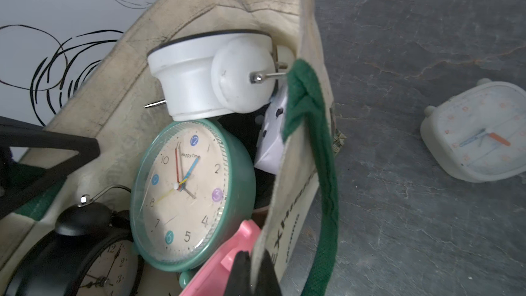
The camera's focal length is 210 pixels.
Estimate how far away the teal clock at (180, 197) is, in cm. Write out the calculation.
Physical size: about 12.7 cm
Edges: (135, 243), (239, 141)
Size in pixels = sqrt((239 - 135)^2 + (243 - 141)^2) = 146 px
Depth = focal length * physical size / size in pixels = 210 * 12.7 / 146 = 18.3 cm
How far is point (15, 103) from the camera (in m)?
0.422
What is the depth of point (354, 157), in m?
0.304
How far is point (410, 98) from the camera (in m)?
0.296
